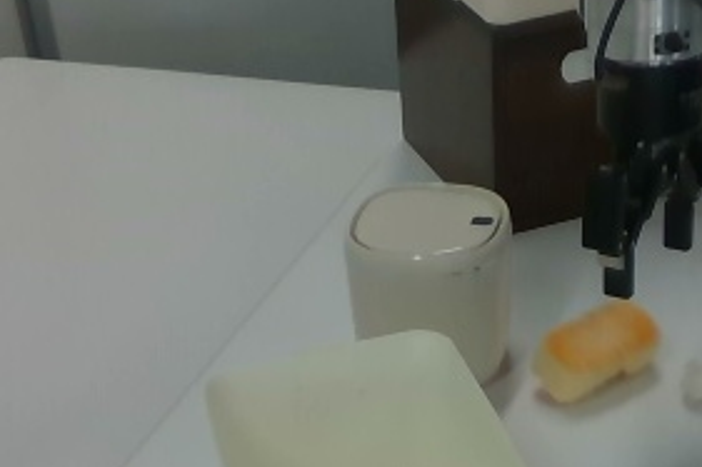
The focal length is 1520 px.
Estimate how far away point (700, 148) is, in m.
1.118
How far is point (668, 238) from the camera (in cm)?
115.3
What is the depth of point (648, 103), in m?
1.020
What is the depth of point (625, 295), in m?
1.086
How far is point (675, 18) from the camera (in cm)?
98.3
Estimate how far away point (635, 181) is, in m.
1.049
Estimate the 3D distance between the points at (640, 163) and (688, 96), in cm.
5.5
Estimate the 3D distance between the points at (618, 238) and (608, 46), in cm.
12.8
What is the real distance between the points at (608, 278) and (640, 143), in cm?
9.8
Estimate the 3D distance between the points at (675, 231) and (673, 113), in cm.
14.0
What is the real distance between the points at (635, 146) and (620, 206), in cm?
4.3
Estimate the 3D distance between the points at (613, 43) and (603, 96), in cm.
4.5
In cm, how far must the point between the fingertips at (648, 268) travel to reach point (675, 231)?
4.5
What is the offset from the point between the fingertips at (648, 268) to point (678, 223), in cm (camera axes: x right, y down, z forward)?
2.6, -3.6, 1.8
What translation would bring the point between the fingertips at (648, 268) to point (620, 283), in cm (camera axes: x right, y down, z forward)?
-2.7, 1.6, -4.7
